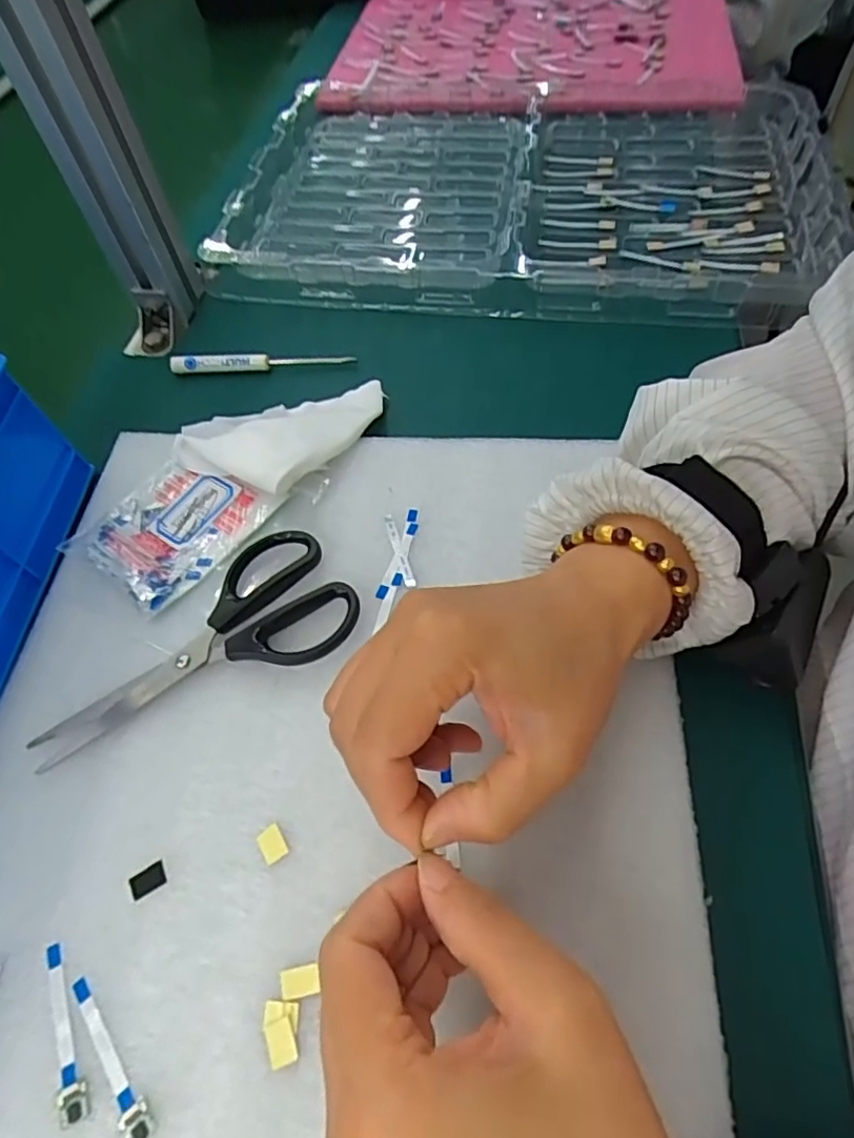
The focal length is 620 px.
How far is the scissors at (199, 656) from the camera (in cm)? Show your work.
Opposite edges: (27, 748), (350, 586)
Actual size across the line of sight ≈ 18.3 cm
Size in pixels = sqrt((350 - 27)^2 + (748 - 586)^2) = 361 px
Distance from the camera = focal length * actual size / size in pixels = 620 * 18.3 / 361 = 31.4 cm
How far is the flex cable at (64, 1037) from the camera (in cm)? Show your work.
Opposite edges: (60, 944), (74, 1124)
Actual size across the line of sight ≈ 6.8 cm
Size in pixels = sqrt((74 - 60)^2 + (1124 - 944)^2) = 181 px
Distance from the camera = focal length * actual size / size in pixels = 620 * 6.8 / 181 = 23.3 cm
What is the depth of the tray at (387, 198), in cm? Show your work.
Opposite edges: (199, 243), (519, 243)
Actual size across the line of sight ≈ 28.5 cm
Size in pixels = 519 - 199 = 320 px
Distance from the camera = focal length * actual size / size in pixels = 620 * 28.5 / 320 = 55.2 cm
